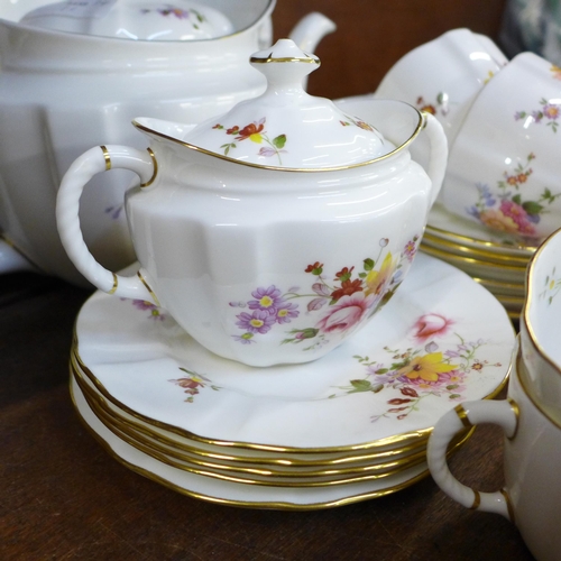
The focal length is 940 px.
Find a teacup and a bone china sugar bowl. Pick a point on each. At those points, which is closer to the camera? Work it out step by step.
Teacup: at (444, 76), depth ≈ 42.6 cm
Bone china sugar bowl: at (269, 214), depth ≈ 31.0 cm
Comparison: 31.0 < 42.6
Closer to the camera: bone china sugar bowl
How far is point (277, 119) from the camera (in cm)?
33.0
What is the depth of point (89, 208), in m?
0.39
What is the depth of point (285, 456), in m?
0.29
